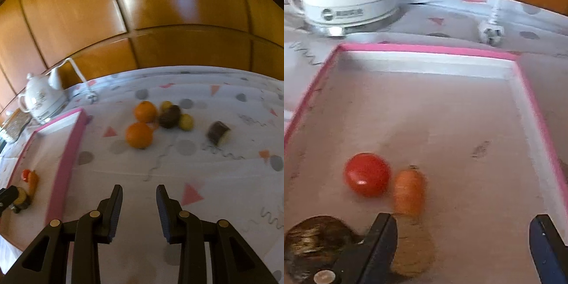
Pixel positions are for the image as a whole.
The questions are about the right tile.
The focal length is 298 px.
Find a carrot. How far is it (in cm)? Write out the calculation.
Pixel: (409, 190)
Edges: (392, 191), (426, 193)
Span in the image = √((426 - 392)² + (193 - 191)²) = 34 px
True span ≈ 2.1 cm
Depth = focal length × true span / span in the image = 298 × 2.1 / 34 = 18.4 cm
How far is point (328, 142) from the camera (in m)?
0.218
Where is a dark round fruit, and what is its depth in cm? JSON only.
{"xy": [314, 246], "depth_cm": 13.2}
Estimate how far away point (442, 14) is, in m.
0.425
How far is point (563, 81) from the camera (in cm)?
32.5
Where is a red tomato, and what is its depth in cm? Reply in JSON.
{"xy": [366, 173], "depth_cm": 17.8}
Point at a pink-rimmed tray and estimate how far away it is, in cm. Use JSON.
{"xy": [304, 113], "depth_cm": 20.9}
